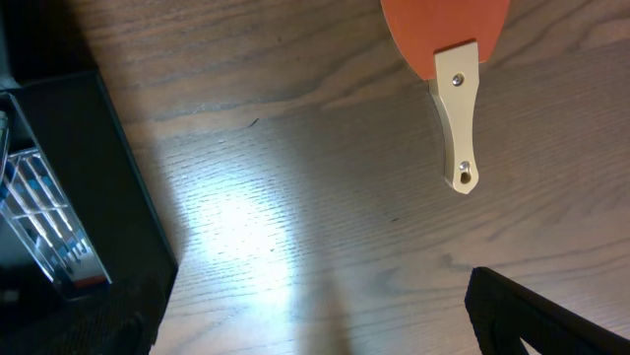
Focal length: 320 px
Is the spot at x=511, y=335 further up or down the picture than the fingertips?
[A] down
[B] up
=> [A] down
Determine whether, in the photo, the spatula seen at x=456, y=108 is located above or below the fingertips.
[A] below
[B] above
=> [B] above
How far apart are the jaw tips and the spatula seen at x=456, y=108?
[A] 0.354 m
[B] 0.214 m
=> [B] 0.214 m
